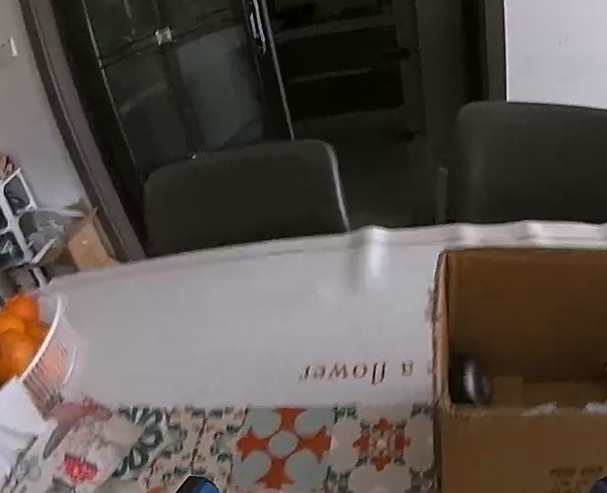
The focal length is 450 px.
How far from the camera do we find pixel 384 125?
311.6 centimetres

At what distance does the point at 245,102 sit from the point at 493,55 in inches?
33.37

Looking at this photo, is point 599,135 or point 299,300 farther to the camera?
point 599,135

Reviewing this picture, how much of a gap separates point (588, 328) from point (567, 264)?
0.229ft

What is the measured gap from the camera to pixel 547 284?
304 mm

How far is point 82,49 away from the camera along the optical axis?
1.49m

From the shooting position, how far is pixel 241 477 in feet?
1.21

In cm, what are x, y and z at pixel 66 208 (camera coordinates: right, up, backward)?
(-103.6, 21.9, -178.9)

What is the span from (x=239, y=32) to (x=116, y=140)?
646mm

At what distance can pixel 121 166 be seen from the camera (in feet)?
5.82

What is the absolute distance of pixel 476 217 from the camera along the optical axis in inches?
29.58

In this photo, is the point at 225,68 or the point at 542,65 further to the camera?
the point at 225,68

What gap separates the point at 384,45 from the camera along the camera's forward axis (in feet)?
9.88

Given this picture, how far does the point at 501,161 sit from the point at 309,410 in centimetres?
54.4

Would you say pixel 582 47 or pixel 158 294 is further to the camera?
pixel 582 47

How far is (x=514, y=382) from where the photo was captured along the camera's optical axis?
359mm

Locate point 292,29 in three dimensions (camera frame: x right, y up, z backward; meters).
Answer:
(-0.152, 1.587, -3.039)

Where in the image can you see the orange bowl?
(7, 346)
